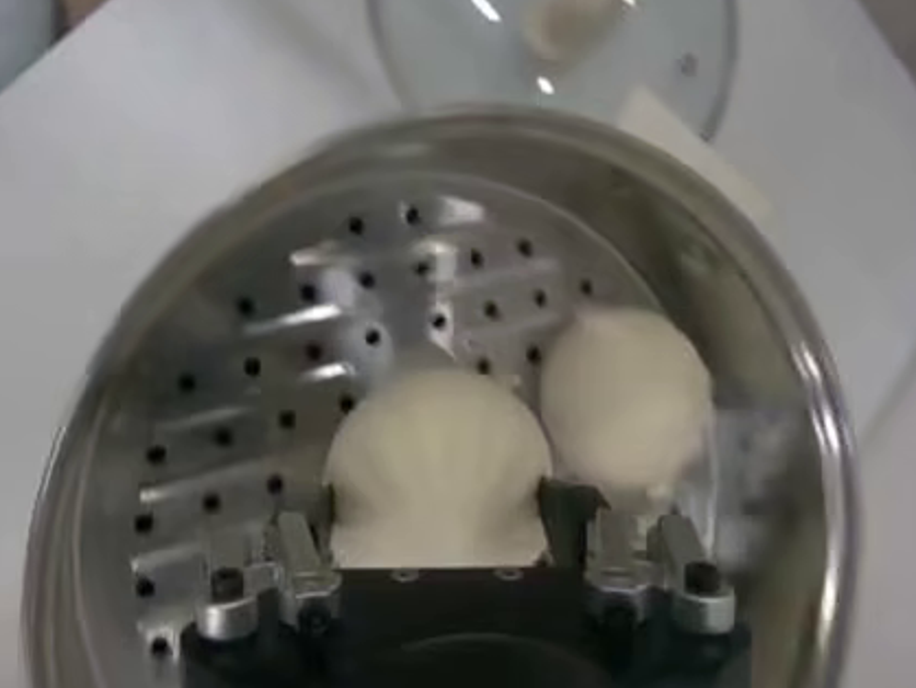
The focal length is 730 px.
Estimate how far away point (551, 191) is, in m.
0.302
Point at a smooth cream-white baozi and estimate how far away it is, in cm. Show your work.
Pixel: (627, 384)
Edges: (621, 494), (631, 311)
Apparent size = sqrt((631 - 621)**2 + (494 - 311)**2) = 183 px
Real size ~ 7.5 cm
Distance from the camera = focal length * real size / apparent size = 730 * 7.5 / 183 = 29.9 cm
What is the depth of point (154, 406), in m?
0.260
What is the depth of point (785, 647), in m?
0.293
